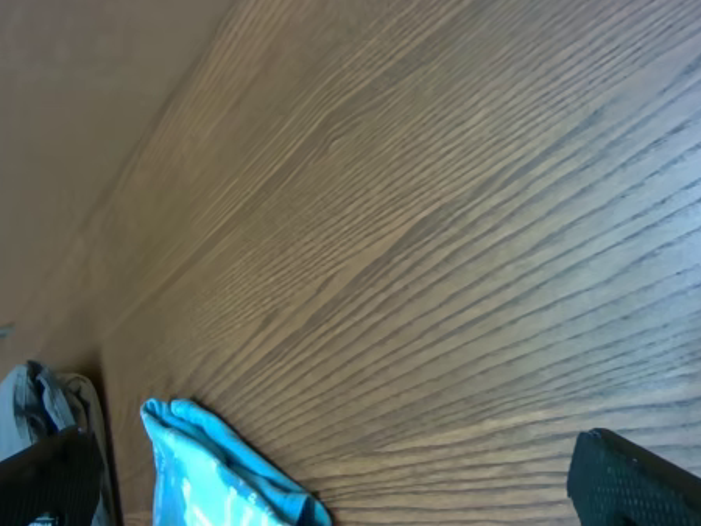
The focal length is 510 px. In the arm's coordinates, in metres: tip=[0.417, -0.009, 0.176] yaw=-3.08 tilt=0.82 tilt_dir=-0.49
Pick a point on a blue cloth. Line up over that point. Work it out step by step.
Blue cloth: at (231, 504)
Where the gripper would land: (611, 336)
Gap right in the picture ≈ -0.268 m
Gap up in the picture ≈ -0.165 m
Picture right, in the arm's axes = (cos(yaw), sin(yaw)) = (cos(-3.08), sin(-3.08)) = (-0.998, -0.062)
Picture up, in the arm's axes = (-sin(yaw), cos(yaw)) = (0.062, -0.998)
Move = gap right · picture right + gap up · picture up = -0.268 · (-0.998, -0.062) + (-0.165) · (0.062, -0.998) = (0.257, 0.181) m
New position = tip + move = (0.417, -0.009) + (0.257, 0.181) = (0.674, 0.172) m
Length of the move = √(0.257² + 0.181²) = 0.314 m
Lined up before moving (within 0.02 m)? 0.314 ≥ 0.02, so no
